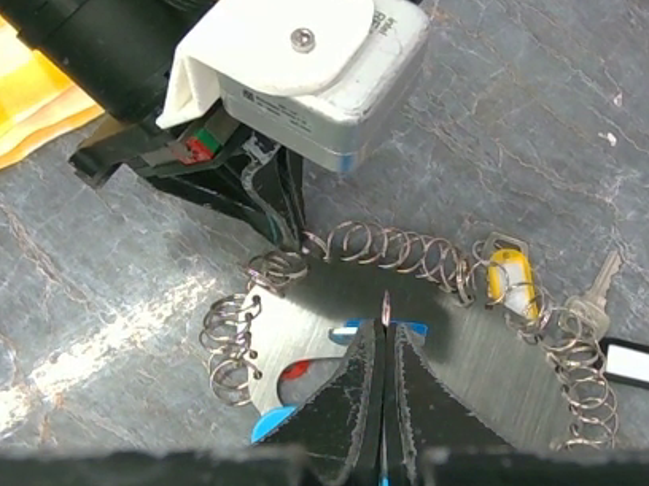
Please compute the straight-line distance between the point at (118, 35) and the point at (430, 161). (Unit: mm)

approximately 179 mm

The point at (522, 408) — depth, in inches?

approximately 11.5 in

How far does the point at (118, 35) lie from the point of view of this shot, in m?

approximately 0.196 m

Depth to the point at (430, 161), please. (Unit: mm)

approximately 329 mm

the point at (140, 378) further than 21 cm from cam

yes

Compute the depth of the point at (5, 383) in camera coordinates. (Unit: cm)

approximately 30.1 cm

